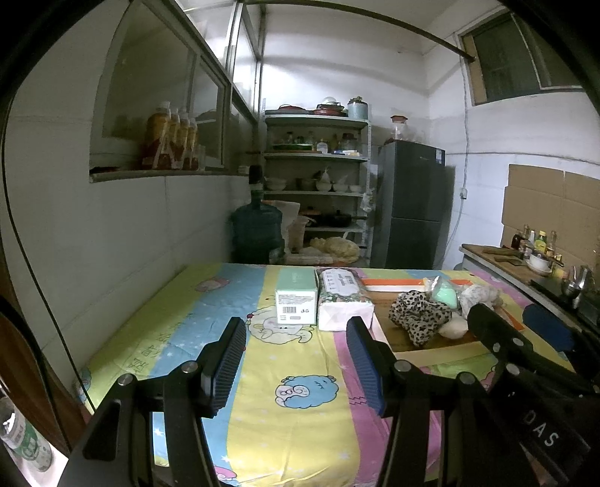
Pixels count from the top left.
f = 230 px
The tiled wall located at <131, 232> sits 37.3 centimeters from the camera.
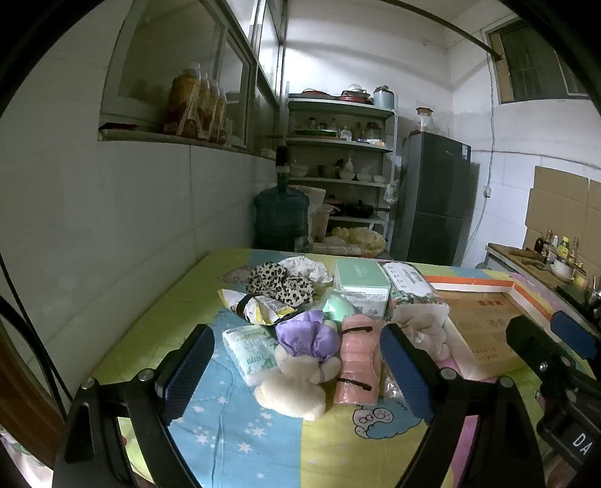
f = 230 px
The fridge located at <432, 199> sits 175.7 centimeters from the camera.
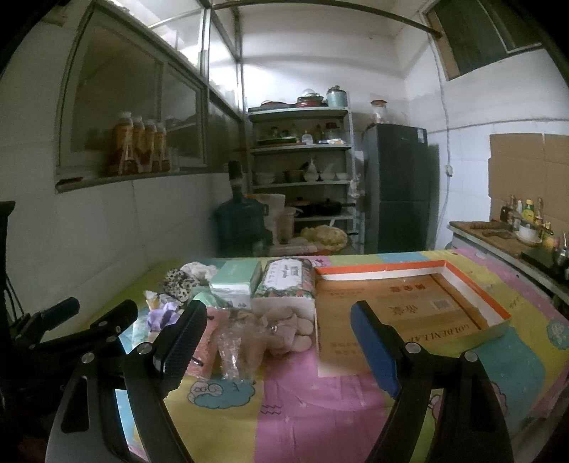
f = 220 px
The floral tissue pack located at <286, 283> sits 31.2 centimeters from the camera.
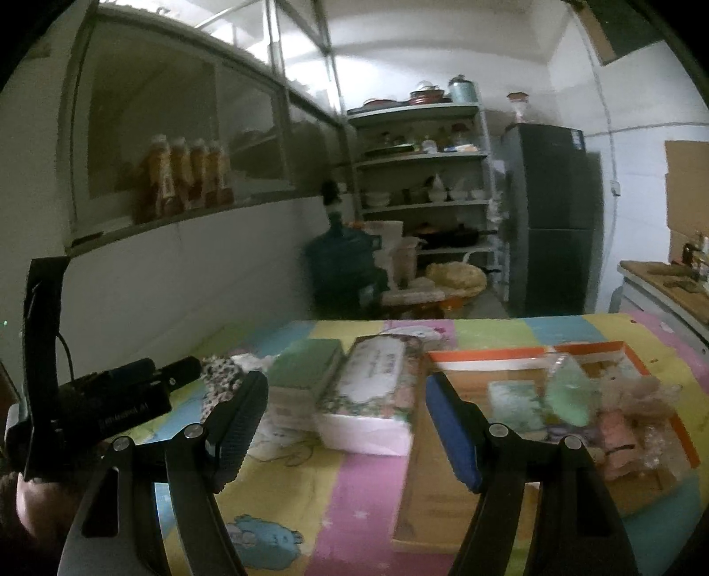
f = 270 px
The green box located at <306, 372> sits 26.4 centimeters from the camera.
